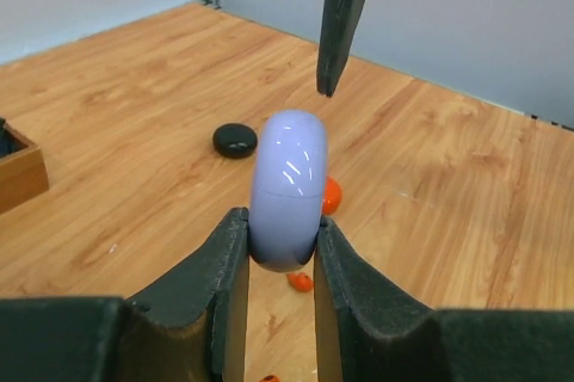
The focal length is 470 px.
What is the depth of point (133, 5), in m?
0.805
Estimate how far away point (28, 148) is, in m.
0.401
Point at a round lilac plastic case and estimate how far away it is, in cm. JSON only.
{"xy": [291, 155], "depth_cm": 12.7}
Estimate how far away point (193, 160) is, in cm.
49.5
